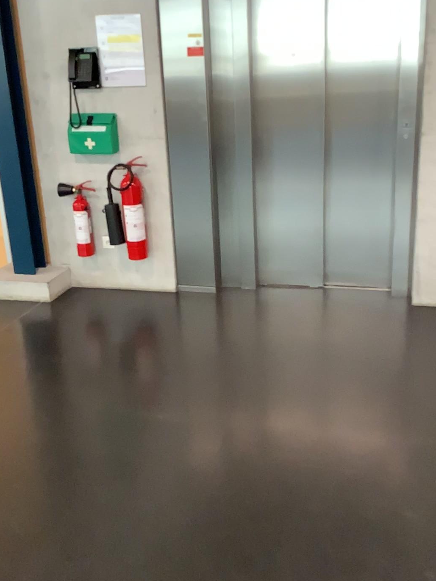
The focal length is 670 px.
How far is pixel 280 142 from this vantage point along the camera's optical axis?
4.28m

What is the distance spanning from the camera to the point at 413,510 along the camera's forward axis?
240 cm

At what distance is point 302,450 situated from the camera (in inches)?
109

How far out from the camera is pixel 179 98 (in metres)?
4.13

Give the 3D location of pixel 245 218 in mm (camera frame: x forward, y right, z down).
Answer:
(4451, 183, -480)

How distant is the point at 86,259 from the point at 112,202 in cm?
47

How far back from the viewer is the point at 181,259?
4537mm

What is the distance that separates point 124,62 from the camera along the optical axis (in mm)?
4125

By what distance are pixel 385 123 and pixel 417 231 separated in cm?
71

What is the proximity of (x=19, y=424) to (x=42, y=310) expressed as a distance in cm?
144

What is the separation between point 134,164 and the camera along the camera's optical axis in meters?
4.35

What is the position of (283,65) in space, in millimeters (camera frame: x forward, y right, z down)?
(4104, 409, -1397)

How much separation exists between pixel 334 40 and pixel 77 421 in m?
2.68

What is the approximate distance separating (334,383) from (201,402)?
66cm

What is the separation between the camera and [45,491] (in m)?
2.61

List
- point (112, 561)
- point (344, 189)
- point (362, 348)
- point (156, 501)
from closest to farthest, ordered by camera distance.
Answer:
point (112, 561)
point (156, 501)
point (362, 348)
point (344, 189)

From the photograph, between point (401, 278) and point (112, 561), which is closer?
point (112, 561)

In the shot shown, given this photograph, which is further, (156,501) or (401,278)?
(401,278)

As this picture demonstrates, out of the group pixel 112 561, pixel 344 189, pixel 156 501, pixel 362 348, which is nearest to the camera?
pixel 112 561

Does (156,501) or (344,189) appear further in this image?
(344,189)

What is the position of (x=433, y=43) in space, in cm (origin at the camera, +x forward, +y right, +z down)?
(361, 118, -136)

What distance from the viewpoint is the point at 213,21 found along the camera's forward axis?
13.1 feet

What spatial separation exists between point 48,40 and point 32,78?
10.8 inches
